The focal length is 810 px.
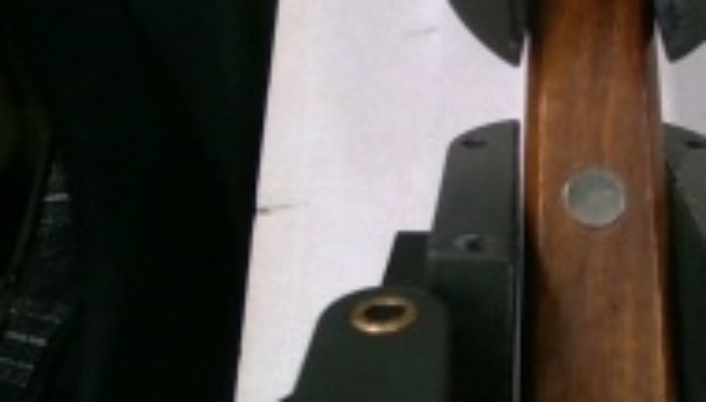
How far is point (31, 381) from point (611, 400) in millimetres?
200

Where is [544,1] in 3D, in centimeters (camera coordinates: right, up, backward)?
(1.9, 2.0, -7.7)

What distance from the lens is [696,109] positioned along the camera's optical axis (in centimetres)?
13.2

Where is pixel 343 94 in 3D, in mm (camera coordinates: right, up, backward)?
(-1, 20, -153)

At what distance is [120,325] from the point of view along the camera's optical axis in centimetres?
23.0

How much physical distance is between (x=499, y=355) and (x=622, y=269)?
1.3 centimetres

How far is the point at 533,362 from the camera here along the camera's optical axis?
6.7 cm

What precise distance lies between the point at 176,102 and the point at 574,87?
0.181 m

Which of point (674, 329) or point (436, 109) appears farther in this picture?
point (436, 109)

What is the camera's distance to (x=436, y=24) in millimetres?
152

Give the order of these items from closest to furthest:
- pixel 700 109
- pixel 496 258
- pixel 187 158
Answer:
1. pixel 496 258
2. pixel 700 109
3. pixel 187 158

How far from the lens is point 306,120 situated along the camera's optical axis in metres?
0.154

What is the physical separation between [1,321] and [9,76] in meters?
0.069

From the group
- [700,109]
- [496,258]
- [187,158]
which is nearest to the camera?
[496,258]

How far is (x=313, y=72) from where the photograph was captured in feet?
0.514

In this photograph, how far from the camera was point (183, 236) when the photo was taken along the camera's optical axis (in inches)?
9.27

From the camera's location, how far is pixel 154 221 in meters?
0.235

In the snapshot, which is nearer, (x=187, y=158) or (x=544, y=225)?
(x=544, y=225)

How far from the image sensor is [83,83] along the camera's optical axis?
244mm

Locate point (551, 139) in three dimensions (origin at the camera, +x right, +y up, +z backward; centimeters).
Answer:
(1.8, 0.6, -7.2)

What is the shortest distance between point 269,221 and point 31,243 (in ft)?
0.396

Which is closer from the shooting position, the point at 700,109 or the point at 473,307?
the point at 473,307
